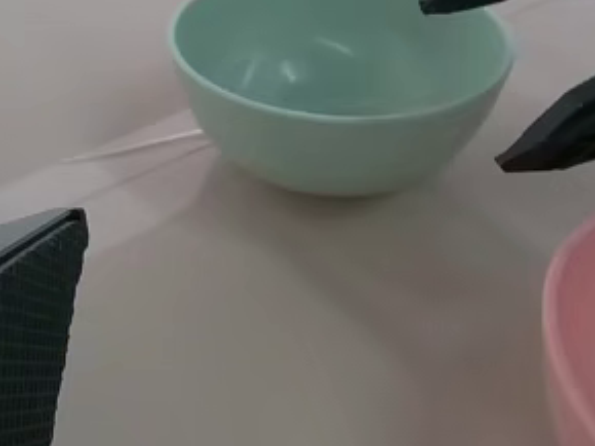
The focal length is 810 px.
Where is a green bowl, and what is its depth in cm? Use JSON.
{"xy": [329, 87], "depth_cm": 38.9}
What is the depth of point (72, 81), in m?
0.406
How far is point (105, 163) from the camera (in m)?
0.349
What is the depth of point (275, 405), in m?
0.245
